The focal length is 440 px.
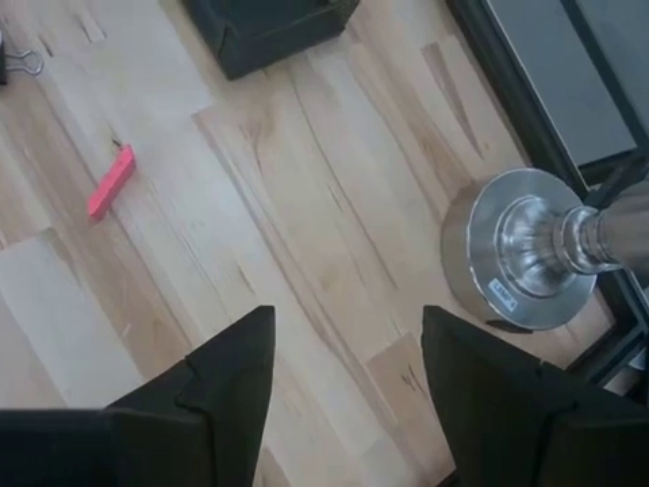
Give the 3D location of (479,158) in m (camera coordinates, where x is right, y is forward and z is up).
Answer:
(0.131, 0.377, 0.072)

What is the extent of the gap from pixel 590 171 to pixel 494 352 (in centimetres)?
41.9

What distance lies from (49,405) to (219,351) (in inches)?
9.38

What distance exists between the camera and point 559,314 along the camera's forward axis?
0.34 m

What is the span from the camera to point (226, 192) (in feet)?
0.99

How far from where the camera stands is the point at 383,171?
1.131 feet

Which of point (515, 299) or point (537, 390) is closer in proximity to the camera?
point (537, 390)

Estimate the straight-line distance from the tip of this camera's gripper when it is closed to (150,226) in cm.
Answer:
21.3

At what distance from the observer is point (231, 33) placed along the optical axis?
27.8cm

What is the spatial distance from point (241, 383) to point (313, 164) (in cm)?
26.7

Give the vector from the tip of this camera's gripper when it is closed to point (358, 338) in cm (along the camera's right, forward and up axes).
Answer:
(1.9, 21.1, -5.0)

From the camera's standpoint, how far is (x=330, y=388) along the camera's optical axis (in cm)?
30.9

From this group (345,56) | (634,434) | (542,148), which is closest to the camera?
(634,434)

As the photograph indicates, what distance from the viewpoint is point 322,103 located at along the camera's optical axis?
33.5 cm

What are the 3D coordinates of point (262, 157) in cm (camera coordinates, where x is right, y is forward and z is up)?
(-4.4, 31.4, 6.2)

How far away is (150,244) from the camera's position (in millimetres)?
281

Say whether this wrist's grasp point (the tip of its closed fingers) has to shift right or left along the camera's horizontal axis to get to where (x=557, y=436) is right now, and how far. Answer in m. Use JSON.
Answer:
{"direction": "right", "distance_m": 0.025}

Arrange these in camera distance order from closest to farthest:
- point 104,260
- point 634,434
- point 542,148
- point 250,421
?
point 634,434, point 250,421, point 104,260, point 542,148

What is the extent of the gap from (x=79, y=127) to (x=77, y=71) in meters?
0.04

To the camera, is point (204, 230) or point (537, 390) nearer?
point (537, 390)

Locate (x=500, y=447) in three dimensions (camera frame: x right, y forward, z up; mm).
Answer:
(29, 72, -33)

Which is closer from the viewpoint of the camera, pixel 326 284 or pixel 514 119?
pixel 326 284

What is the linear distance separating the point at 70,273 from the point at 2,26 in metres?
0.16

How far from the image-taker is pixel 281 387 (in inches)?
11.70

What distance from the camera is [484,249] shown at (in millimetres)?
325

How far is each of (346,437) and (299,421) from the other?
37 millimetres

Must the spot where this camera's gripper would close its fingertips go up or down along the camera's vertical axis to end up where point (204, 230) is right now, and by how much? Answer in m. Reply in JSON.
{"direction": "up", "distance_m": 0.028}
